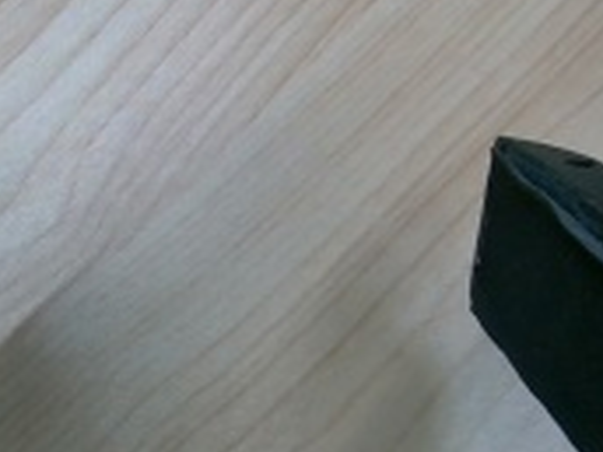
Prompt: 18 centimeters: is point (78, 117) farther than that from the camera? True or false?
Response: False

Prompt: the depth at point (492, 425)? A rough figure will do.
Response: Roughly 12 centimeters

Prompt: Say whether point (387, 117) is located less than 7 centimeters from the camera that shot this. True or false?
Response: False

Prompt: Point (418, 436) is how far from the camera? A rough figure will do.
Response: Roughly 11 centimeters

